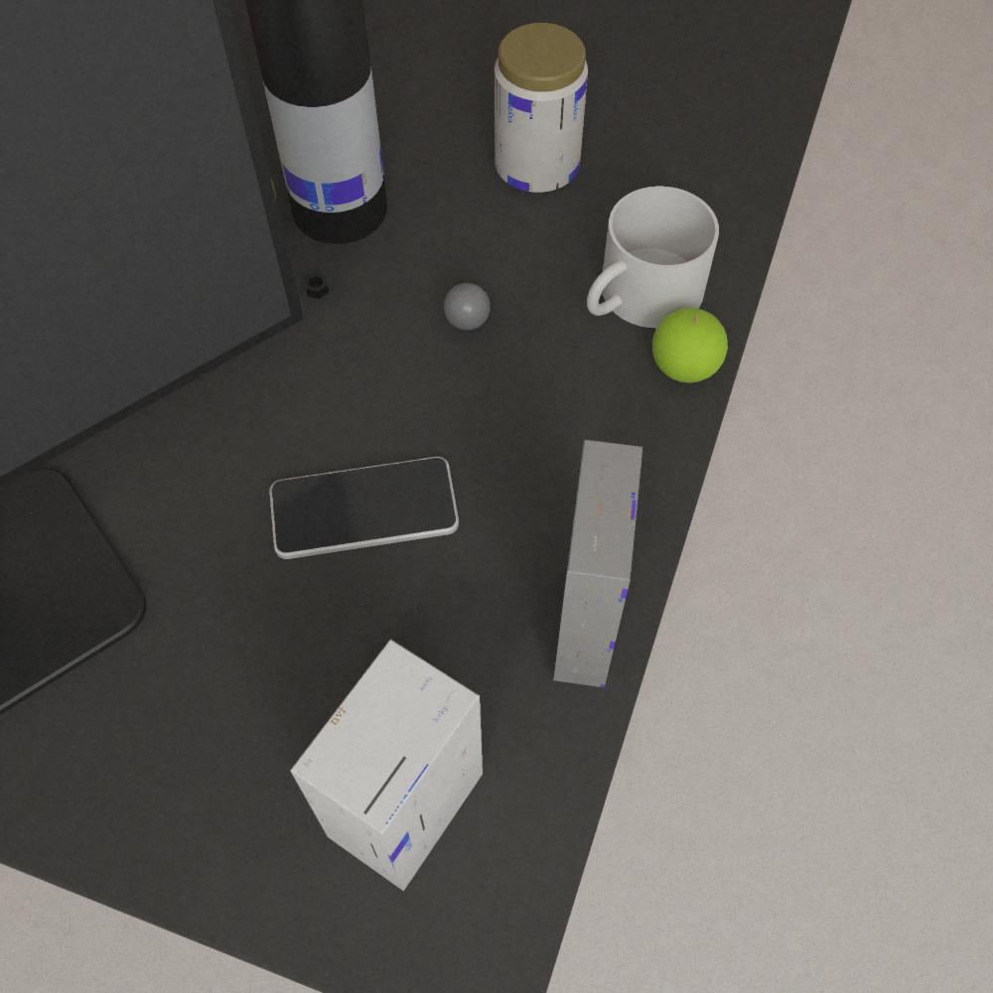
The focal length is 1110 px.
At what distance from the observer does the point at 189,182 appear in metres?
0.66

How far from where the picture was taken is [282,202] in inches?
40.79

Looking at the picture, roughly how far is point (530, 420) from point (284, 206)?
12.99 inches

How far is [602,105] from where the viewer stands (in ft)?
3.61

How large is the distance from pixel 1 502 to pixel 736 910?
106.5cm

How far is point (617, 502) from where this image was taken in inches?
26.33

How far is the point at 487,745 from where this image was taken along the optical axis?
2.546 ft

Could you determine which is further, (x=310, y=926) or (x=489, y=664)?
(x=489, y=664)

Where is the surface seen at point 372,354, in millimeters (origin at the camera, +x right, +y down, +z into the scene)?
(-106, -122, 947)

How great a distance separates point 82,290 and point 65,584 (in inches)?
10.29

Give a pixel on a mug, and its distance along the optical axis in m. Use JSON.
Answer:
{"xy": [659, 240], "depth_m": 0.992}

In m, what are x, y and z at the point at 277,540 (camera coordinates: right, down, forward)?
(-0.167, 0.034, 0.848)

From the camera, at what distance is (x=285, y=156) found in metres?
0.94

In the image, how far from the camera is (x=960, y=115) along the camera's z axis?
2.21 meters

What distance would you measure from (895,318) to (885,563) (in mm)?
493

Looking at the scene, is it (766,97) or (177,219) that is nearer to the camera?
(177,219)

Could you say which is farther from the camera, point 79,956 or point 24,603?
point 79,956

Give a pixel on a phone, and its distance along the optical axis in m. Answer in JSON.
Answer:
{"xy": [362, 507], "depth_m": 0.862}

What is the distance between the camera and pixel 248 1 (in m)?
0.82
